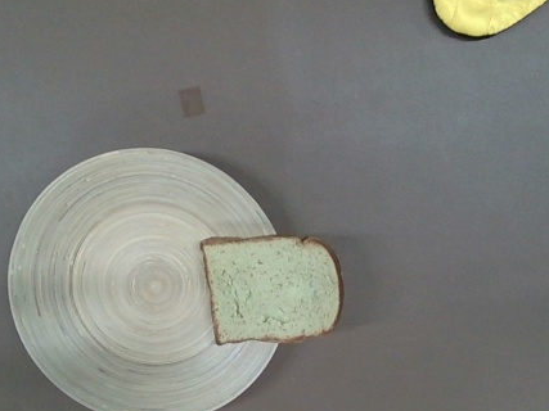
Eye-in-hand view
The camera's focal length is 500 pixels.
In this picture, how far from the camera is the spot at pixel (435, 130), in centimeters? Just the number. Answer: 54.5
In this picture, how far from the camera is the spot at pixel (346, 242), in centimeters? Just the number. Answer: 55.3
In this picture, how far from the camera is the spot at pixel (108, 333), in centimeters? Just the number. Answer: 54.7
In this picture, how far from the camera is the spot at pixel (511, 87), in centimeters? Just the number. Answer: 54.3
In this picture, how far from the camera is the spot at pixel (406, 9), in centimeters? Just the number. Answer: 54.0
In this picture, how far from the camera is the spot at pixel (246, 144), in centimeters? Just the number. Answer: 54.8
